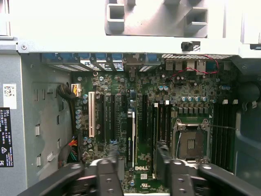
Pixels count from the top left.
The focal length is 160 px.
direct distance the gpu located at (x=130, y=136)–the spot at (x=212, y=175)	167 mm
the gpu located at (x=130, y=136) or the spot at (x=212, y=175) in front	The spot at (x=212, y=175)
the spot at (x=86, y=75) camera range	308 mm
the spot at (x=249, y=91) distance from viewpoint	288 mm
